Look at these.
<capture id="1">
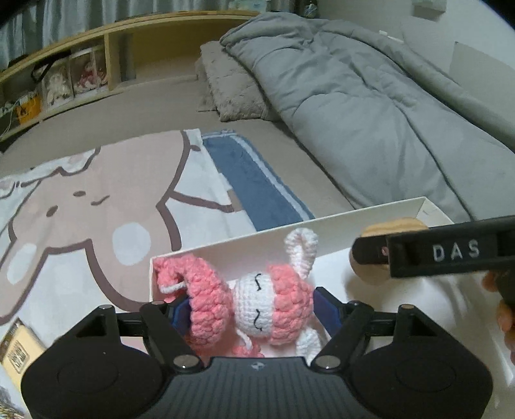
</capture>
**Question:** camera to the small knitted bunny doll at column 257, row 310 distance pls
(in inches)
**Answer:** ~5.1 inches

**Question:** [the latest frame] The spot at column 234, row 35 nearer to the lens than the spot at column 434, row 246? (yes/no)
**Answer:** No

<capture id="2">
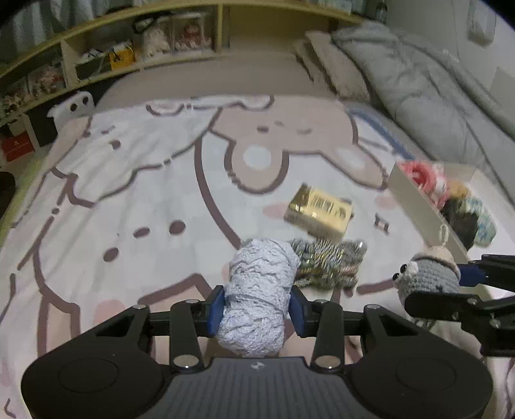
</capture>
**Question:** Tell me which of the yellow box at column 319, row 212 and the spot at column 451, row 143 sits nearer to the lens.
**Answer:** The yellow box at column 319, row 212

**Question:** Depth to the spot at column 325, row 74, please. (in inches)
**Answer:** ~28.1 inches

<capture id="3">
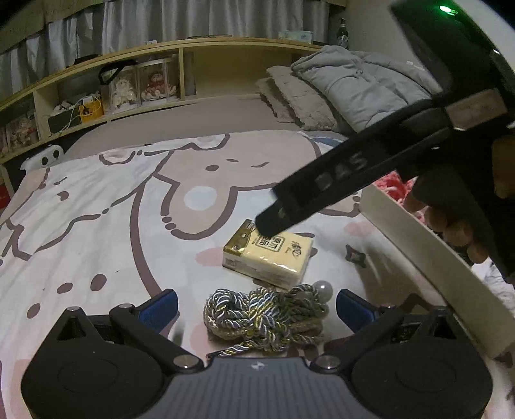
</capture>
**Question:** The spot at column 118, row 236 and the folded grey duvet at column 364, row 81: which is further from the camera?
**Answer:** The folded grey duvet at column 364, row 81

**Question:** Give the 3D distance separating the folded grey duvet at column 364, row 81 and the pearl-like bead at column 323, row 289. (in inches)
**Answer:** ~30.1 inches

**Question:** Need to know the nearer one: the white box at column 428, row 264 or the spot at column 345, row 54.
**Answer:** The white box at column 428, row 264

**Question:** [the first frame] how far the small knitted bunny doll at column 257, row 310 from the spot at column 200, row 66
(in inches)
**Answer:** ~35.8 inches

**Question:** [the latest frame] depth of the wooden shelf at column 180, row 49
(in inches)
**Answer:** ~28.8 inches

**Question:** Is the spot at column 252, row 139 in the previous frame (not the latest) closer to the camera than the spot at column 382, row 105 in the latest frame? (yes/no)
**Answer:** Yes

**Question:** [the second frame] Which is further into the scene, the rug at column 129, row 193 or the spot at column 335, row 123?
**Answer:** The spot at column 335, row 123

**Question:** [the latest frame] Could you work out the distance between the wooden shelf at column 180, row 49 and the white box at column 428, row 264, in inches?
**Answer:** ~42.3 inches

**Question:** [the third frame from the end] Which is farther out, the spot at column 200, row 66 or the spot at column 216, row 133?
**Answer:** The spot at column 200, row 66

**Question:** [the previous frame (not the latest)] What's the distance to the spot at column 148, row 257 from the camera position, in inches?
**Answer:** ~9.1 inches

